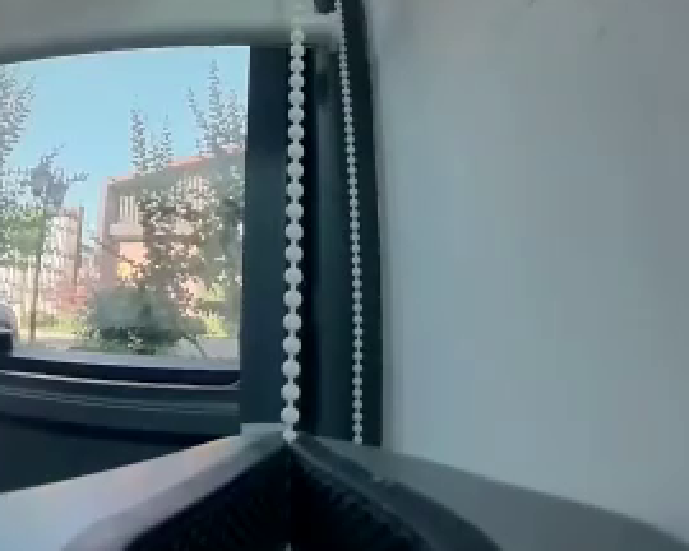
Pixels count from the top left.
Which one is more distant from the lens: the spot at (384, 422) or the spot at (371, 549)?

the spot at (384, 422)

Find the depth of the spot at (123, 422).

around 21.6 centimetres

What is the depth value of the spot at (251, 200)?

around 24.8 centimetres

